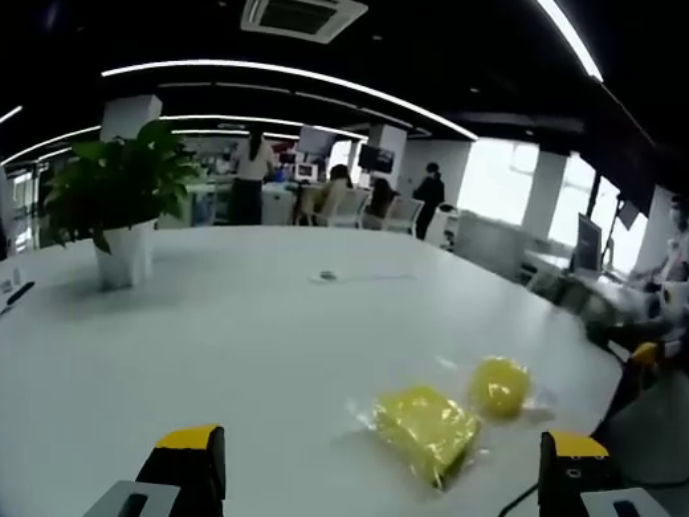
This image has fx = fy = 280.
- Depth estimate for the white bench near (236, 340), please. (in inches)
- 14.2 inches
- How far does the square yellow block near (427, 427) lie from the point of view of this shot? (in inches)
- 8.1 inches
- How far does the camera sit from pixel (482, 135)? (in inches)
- 191.6 inches
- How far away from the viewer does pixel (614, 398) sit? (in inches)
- 10.9 inches
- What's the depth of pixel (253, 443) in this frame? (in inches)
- 8.1 inches
